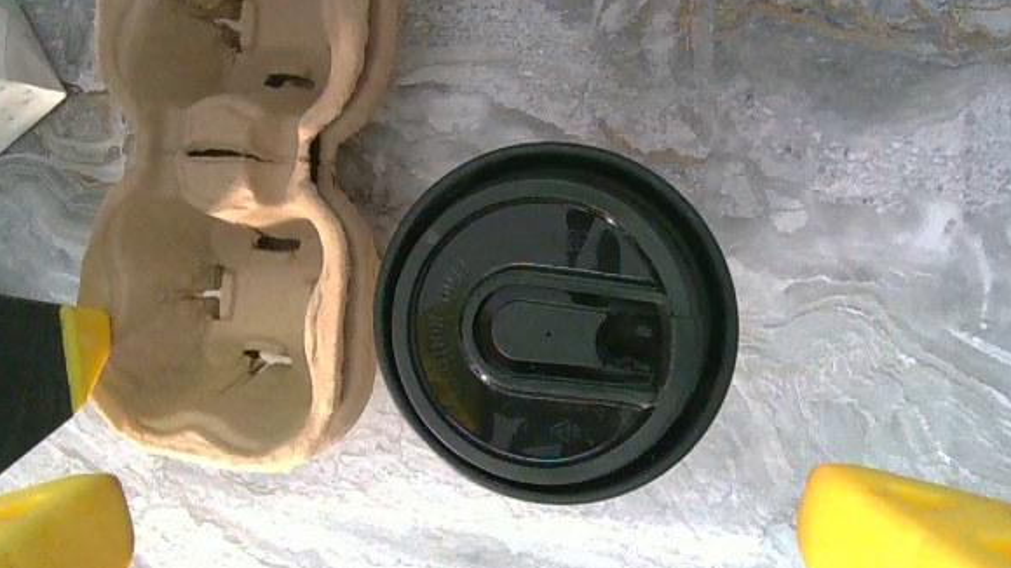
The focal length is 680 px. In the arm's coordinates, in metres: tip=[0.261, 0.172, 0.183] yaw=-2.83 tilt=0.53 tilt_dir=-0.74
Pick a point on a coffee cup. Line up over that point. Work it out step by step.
Coffee cup: at (556, 321)
Spot straight below the gripper: (541, 404)
Error right in the image ≈ 0.004 m
Error up in the image ≈ 0.020 m
Image right, in the arm's axes = (cos(yaw), sin(yaw)) = (cos(-2.83), sin(-2.83)) = (-0.952, -0.307)
Image up, in the arm's axes = (-sin(yaw), cos(yaw)) = (0.307, -0.952)
Move = error right × image right + error up × image up = 0.004 × (-0.952, -0.307) + 0.020 × (0.307, -0.952) = (0.002, -0.020) m
New position = tip + move = (0.261, 0.172) + (0.002, -0.020) = (0.263, 0.152) m
Distance to move = √(0.002² + (-0.020)²) = 0.02010 m
Lined up to begin with (within 0.02 m)? 0.02010 ≥ 0.02, so no
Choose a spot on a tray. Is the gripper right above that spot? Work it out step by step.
Tray: at (232, 142)
Spot straight below the gripper: (541, 404)
Error right in the image ≈ -0.107 m
Error up in the image ≈ 0.072 m
Image right, in the arm's axes = (cos(yaw), sin(yaw)) = (cos(-2.83), sin(-2.83)) = (-0.952, -0.307)
Image up, in the arm's axes = (-sin(yaw), cos(yaw)) = (0.307, -0.952)
Move = error right × image right + error up × image up = -0.107 × (-0.952, -0.307) + 0.072 × (0.307, -0.952) = (0.124, -0.036) m
New position = tip + move = (0.261, 0.172) + (0.124, -0.036) = (0.385, 0.136) m
Distance to move = √(0.124² + (-0.036)²) = 0.129 m
Lined up (within 0.02 m)? 0.129 ≥ 0.02, so no
